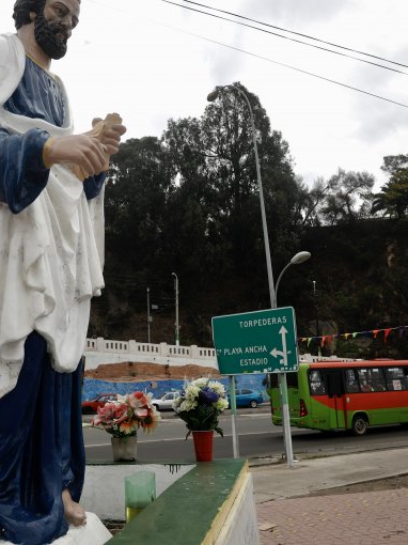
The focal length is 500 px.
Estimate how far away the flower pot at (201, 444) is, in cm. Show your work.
Edge pixels: (203, 430), (203, 462)
Physical size ~ 25.0 cm
Size in pixels = 462 - 430 = 32 px
Depth = focal length * physical size / size in pixels = 500 * 25.0 / 32 = 390.6 cm
